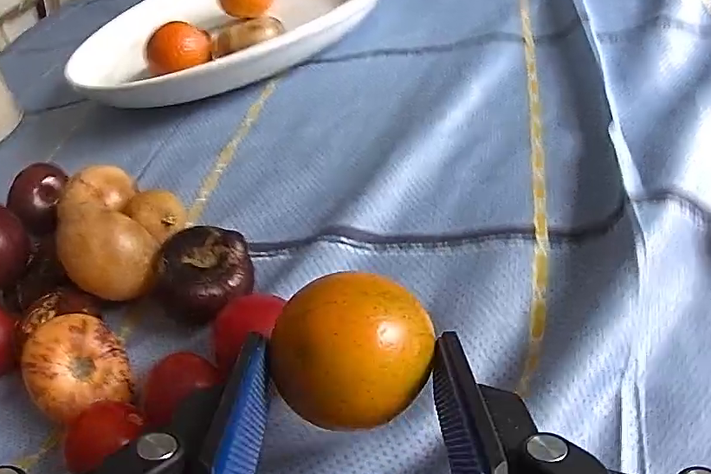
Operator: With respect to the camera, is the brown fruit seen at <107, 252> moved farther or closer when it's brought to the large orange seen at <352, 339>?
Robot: closer
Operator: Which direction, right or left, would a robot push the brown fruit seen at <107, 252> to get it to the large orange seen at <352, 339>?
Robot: right
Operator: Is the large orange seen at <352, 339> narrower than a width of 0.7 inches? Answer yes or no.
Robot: no
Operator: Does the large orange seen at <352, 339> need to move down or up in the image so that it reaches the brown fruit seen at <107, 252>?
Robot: up
